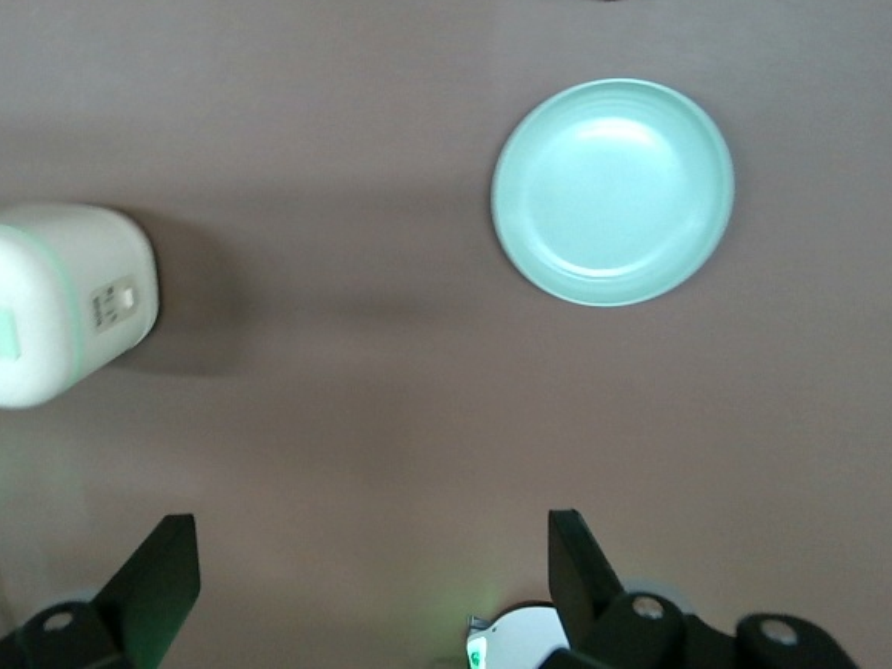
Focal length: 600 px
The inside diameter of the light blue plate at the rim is 18.7 cm.
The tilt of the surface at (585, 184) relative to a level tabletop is 1 deg.
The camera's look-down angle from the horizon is 68 deg.
